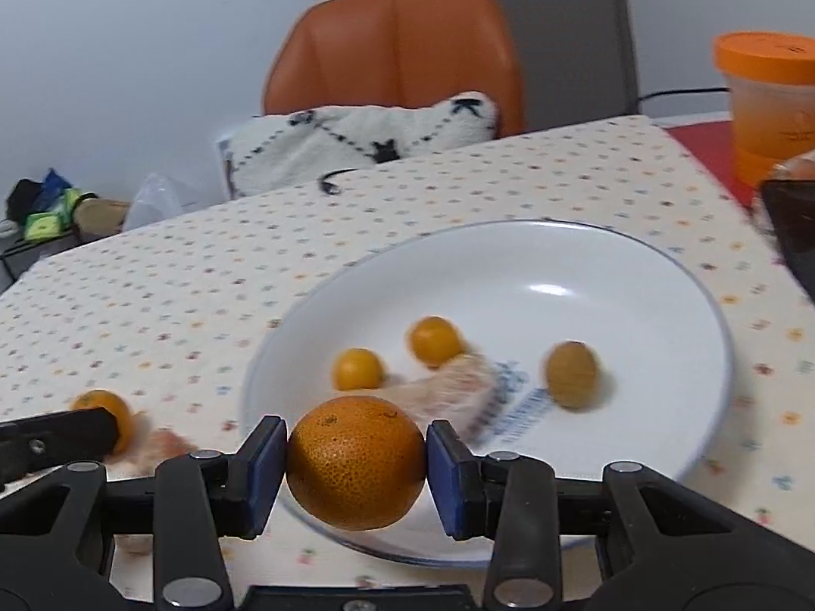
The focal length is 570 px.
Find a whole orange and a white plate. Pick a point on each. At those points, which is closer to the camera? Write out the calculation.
Whole orange: at (357, 458), depth ≈ 11.8 cm
White plate: at (522, 288), depth ≈ 29.1 cm
Comparison: 11.8 < 29.1
Answer: whole orange
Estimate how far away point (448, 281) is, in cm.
30.6
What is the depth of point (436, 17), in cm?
85.5
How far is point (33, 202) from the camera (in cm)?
177.3
